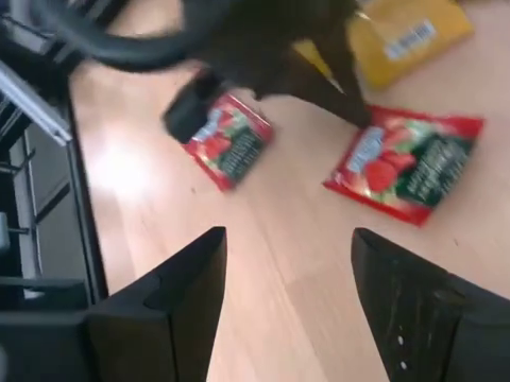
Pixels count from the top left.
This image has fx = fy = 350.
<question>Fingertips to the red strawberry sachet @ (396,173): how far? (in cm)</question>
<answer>13.0</answer>
